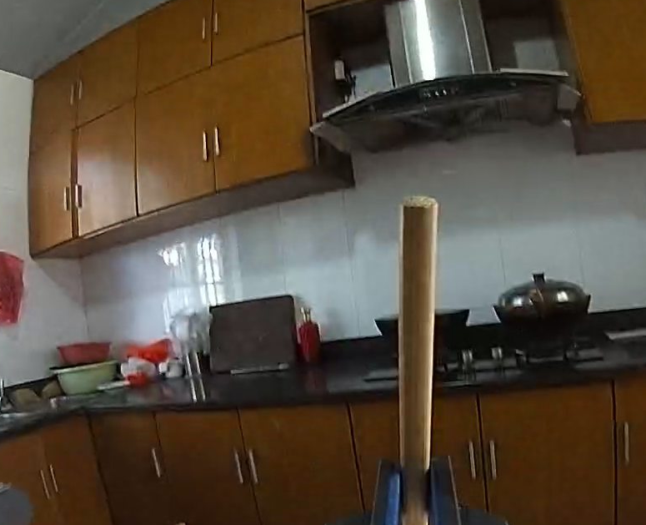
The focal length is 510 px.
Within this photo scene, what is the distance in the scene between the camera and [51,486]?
1608 millimetres

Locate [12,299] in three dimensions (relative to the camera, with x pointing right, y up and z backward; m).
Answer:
(-1.509, -0.110, -2.158)

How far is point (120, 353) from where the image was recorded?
8.179 feet

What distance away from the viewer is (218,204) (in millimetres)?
2086

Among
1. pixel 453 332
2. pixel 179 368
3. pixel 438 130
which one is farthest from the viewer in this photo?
pixel 179 368

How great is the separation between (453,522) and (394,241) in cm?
195.4

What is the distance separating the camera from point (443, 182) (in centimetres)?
195.8

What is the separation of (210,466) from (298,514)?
1.147 ft

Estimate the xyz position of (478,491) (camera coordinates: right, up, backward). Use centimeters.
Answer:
(42.9, -64.1, -129.8)

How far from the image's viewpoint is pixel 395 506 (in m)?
0.095

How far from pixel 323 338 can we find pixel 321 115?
35.01 inches

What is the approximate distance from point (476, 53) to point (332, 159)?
0.651 metres

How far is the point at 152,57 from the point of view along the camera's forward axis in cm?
207.8

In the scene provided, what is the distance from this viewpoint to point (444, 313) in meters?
1.546

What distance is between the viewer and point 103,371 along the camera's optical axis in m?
2.306

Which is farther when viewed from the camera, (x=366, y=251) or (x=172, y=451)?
(x=366, y=251)

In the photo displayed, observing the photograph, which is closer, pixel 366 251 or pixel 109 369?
pixel 366 251

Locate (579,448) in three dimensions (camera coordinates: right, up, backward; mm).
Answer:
(690, -495, -1202)

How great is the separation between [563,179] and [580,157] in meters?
0.112

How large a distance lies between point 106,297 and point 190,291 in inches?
23.63

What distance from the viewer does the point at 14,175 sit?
2318 mm

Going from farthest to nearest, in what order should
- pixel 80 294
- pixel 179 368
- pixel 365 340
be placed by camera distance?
pixel 80 294 > pixel 179 368 > pixel 365 340

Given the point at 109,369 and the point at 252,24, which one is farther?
the point at 109,369
